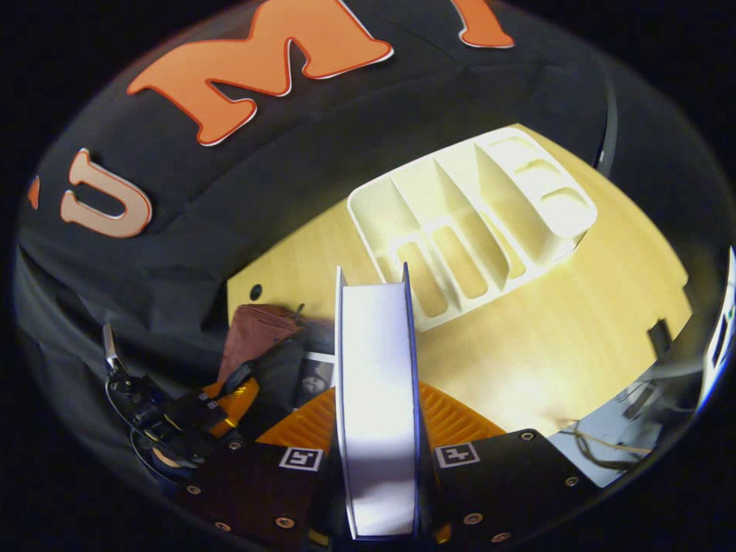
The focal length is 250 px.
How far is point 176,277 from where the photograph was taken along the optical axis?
0.497m

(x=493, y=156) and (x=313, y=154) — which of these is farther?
(x=313, y=154)

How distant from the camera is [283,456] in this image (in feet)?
0.193

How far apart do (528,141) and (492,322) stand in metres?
0.348

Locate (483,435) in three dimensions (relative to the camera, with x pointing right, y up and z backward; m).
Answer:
(0.047, -0.074, -0.071)

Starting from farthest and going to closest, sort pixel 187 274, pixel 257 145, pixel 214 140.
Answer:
1. pixel 187 274
2. pixel 257 145
3. pixel 214 140

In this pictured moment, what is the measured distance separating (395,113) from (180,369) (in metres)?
1.071

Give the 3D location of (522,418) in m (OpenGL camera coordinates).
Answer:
(0.247, -0.256, -0.267)

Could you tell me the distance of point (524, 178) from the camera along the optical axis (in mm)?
285

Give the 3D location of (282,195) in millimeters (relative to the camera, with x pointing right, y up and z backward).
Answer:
(-192, 205, -498)

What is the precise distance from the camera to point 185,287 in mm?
536

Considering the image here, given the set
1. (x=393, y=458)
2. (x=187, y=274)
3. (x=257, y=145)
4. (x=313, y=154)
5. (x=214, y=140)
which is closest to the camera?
(x=393, y=458)

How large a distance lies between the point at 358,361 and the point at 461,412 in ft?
0.194

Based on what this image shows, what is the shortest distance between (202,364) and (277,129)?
2.961ft

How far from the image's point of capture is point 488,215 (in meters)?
0.438

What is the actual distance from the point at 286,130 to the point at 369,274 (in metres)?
0.364

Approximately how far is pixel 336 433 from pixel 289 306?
51.5 cm

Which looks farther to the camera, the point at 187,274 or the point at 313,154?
the point at 187,274

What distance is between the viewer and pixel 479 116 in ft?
1.324

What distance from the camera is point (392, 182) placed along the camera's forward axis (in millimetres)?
366

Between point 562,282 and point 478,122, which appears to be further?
point 478,122

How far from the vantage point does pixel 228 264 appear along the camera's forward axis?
2.083ft

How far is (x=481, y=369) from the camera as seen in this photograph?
336 millimetres
